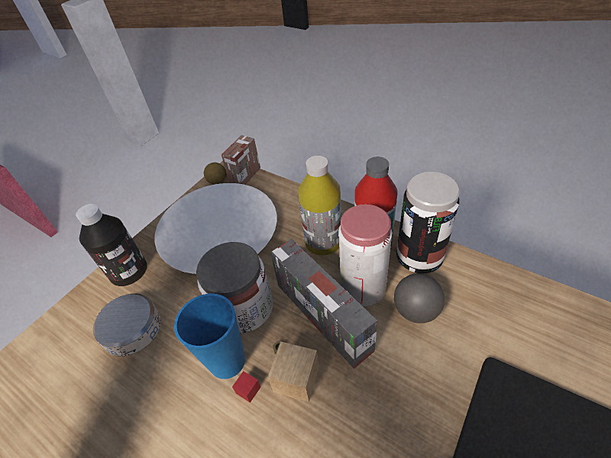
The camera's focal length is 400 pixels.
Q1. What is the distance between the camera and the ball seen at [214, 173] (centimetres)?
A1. about 76.2 centimetres

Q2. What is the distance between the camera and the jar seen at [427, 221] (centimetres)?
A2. about 52.3 centimetres

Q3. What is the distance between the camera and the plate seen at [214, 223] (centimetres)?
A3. about 71.6 centimetres

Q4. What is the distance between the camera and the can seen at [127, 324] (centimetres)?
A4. about 55.6 centimetres

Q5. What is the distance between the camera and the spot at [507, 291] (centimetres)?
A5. about 57.9 centimetres

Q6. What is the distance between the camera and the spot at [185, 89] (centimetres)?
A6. about 239.1 centimetres

